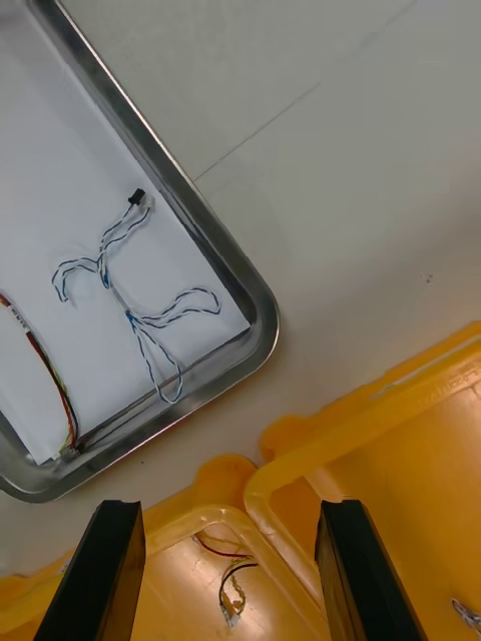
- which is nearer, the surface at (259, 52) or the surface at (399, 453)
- The surface at (259, 52).
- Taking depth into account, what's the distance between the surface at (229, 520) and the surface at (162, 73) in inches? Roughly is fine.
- 11 inches.
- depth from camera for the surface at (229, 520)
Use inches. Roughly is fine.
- 9 inches.
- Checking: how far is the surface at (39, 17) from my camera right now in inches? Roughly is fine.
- 10 inches.
